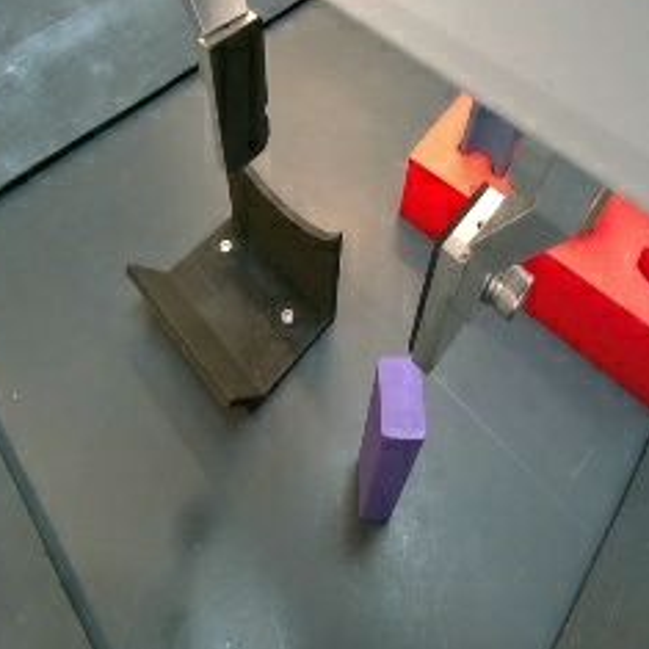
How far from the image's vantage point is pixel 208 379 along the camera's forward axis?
0.916ft

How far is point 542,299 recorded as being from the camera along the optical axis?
34.0 cm

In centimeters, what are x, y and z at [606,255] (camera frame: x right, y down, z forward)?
(20.4, -3.8, 31.8)

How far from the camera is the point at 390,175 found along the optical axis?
1.373 feet

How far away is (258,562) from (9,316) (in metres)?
0.252

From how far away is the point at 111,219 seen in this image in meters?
0.382

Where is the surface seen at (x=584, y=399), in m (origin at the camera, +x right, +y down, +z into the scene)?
(0.191, 0.041, 0.324)

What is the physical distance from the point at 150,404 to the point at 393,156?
0.938ft

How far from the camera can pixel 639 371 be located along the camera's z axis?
1.032 ft

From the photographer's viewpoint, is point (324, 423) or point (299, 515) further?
point (324, 423)

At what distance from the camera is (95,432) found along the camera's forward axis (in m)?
0.298

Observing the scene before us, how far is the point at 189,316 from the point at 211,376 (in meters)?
0.058

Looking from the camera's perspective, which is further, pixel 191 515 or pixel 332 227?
pixel 332 227

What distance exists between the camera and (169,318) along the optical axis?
29.7 cm

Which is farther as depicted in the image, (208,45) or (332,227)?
(332,227)

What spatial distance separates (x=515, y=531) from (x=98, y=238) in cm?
37.1

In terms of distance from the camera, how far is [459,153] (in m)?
0.359

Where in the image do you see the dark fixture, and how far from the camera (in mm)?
(238,310), 338 mm
